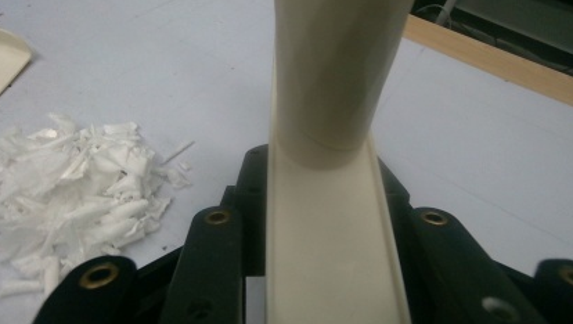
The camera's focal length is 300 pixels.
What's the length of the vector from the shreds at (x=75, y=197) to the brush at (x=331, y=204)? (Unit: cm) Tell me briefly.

13 cm

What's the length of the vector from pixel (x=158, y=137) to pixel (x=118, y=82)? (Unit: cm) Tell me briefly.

7 cm

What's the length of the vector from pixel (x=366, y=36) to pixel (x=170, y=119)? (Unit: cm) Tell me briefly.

18 cm

